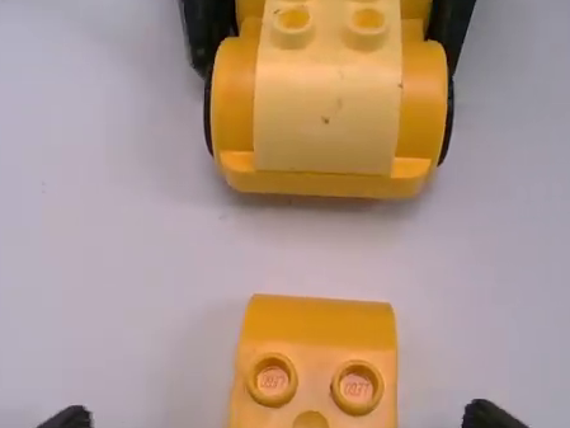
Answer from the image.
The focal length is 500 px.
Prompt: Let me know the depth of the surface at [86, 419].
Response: 9.0cm.

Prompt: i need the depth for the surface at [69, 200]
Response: 14.0cm.

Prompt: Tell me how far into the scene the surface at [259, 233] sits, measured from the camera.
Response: 13.2cm.

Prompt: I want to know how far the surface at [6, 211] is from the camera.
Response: 13.8cm.

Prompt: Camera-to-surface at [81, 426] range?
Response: 8.6cm.

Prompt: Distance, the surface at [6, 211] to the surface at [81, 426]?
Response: 7.7cm.

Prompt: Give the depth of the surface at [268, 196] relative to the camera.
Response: 13.8cm.

